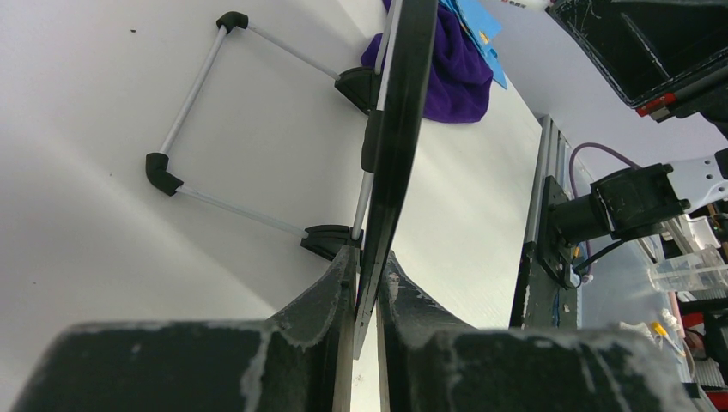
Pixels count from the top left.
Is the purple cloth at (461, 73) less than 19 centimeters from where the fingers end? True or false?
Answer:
False
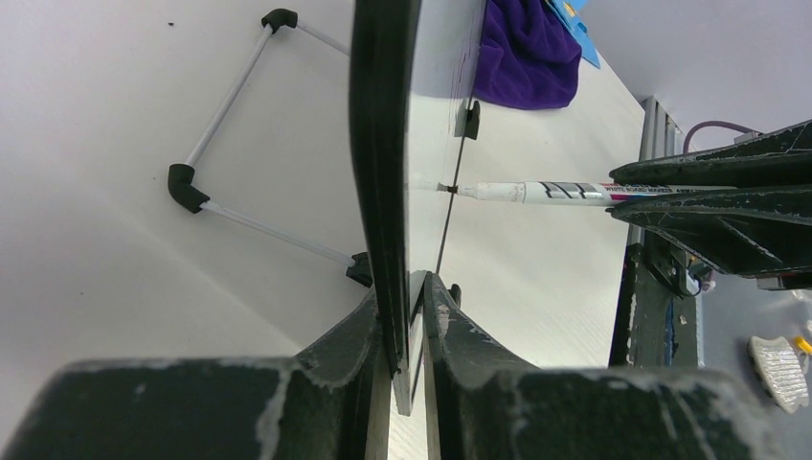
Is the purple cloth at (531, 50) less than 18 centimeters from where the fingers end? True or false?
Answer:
False
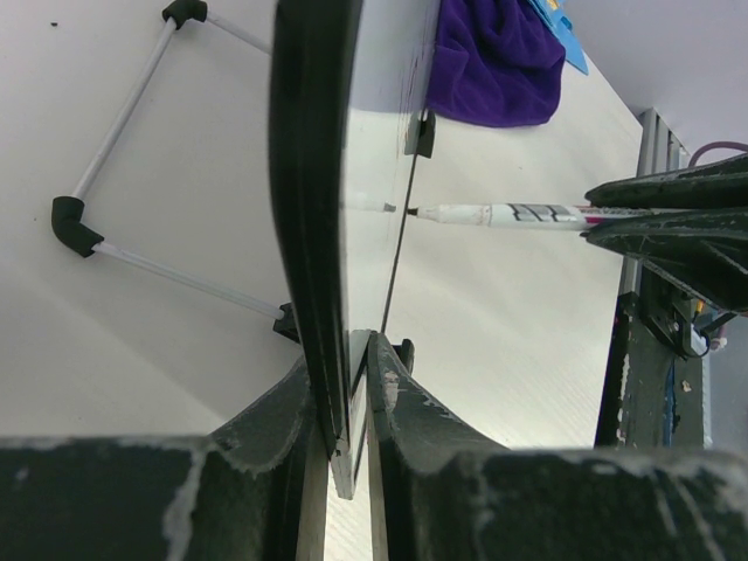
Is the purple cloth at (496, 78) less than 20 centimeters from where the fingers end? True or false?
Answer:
False
